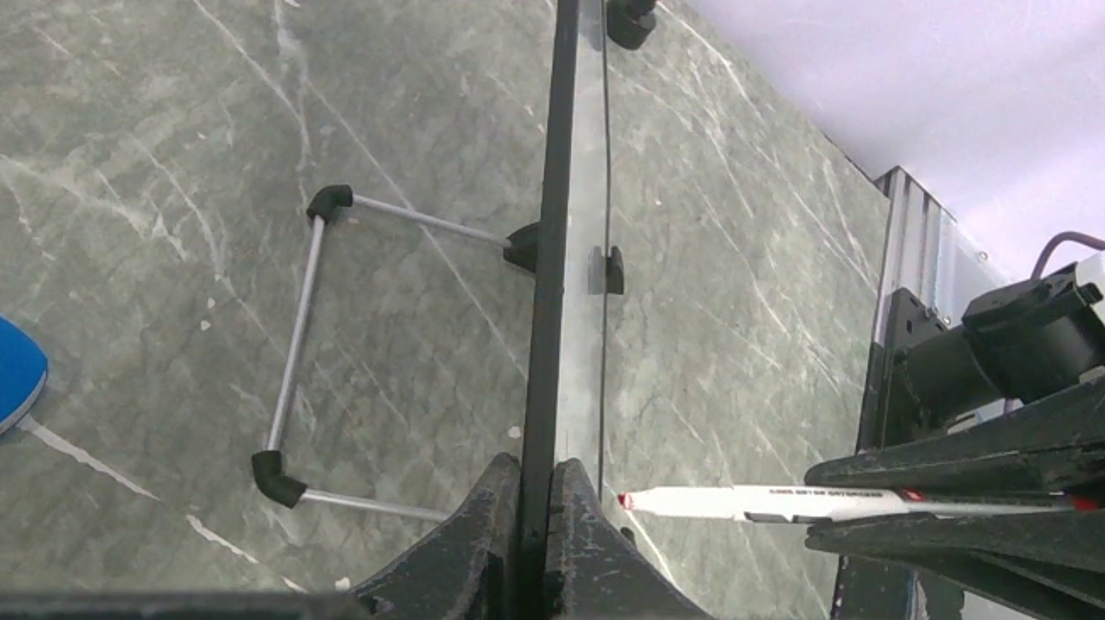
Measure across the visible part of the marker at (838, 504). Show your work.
Actual size ≈ 12.5 cm
Endpoints: (621, 504), (1087, 504)
Size in the image = 1087 − 621 = 466 px
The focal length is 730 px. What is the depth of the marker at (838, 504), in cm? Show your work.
Distance from the camera = focal length × actual size ÷ size in the image = 730 × 12.5 ÷ 466 = 19.6 cm
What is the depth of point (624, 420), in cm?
40.6
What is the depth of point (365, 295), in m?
0.34
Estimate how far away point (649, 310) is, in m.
0.45
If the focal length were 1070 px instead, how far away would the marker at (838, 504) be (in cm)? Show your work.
Distance from the camera = focal length × actual size ÷ size in the image = 1070 × 12.5 ÷ 466 = 28.7 cm
